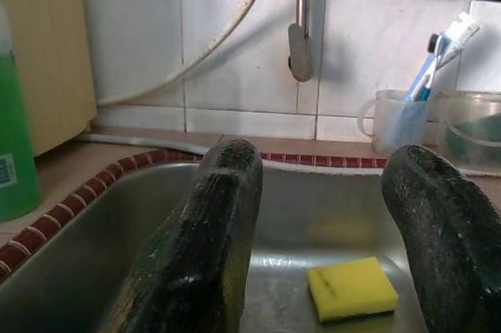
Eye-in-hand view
how wide would u say the yellow sponge is
A: 4.3 centimeters B: 6.8 centimeters

B

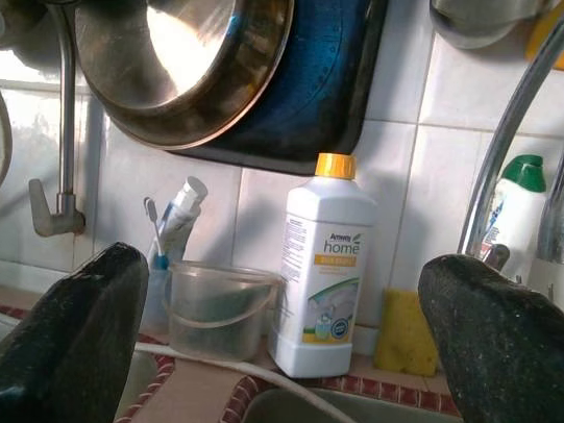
how wide would u say the white detergent bottle is
A: 8.3 centimeters B: 4.9 centimeters

A

